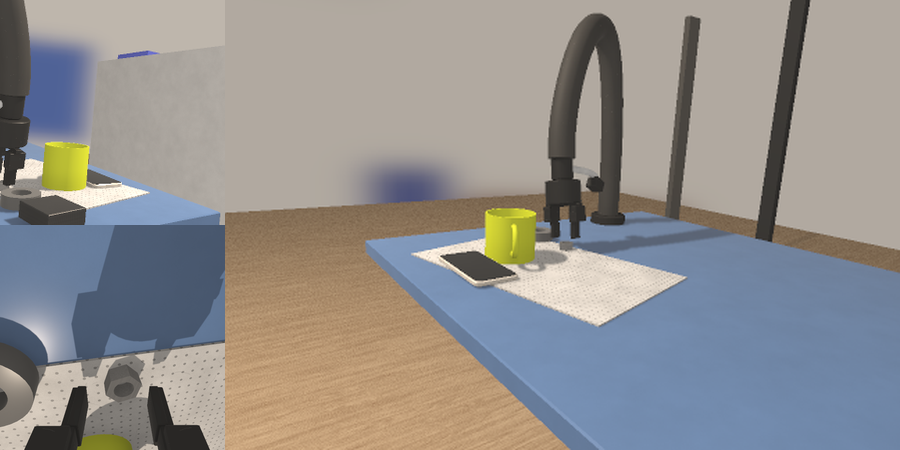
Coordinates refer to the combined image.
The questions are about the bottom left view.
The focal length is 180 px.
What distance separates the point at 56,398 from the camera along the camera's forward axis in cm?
15.1

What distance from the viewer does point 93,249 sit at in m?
0.099

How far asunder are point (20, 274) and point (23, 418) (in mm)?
123

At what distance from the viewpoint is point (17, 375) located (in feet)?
0.357

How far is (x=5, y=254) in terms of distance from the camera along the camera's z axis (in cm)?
9.5

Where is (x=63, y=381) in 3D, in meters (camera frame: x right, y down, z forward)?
(-0.038, 0.035, 0.142)

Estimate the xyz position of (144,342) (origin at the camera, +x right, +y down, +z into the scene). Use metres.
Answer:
(0.025, 0.004, 0.137)

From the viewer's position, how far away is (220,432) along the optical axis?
0.230 m

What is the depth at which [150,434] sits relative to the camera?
0.671 feet

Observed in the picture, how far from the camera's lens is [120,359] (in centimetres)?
13.9

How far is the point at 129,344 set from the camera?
136mm

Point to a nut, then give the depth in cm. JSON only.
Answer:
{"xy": [124, 388], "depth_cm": 14.9}

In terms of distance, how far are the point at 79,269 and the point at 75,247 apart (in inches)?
0.45

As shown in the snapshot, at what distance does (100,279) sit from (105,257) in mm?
13

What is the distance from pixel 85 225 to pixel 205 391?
18.0 centimetres
